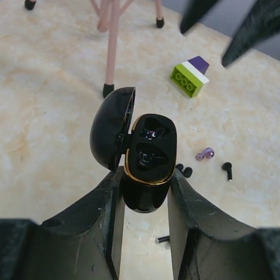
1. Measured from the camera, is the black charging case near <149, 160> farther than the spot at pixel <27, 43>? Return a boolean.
false
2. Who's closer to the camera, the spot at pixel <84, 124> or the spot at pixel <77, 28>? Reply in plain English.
Checking the spot at pixel <84, 124> against the spot at pixel <77, 28>, the one with less depth is the spot at pixel <84, 124>.
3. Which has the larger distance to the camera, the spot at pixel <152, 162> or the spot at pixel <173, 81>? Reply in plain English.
Of the spot at pixel <152, 162> and the spot at pixel <173, 81>, the one sitting further away is the spot at pixel <173, 81>.
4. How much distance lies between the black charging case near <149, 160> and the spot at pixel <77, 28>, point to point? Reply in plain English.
The distance from the black charging case near <149, 160> to the spot at pixel <77, 28> is 52.4cm.
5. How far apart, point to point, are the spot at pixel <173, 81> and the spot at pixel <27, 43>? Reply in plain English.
The estimated distance from the spot at pixel <27, 43> to the spot at pixel <173, 81> is 29.1cm.
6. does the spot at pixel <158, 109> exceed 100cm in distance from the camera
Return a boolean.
false
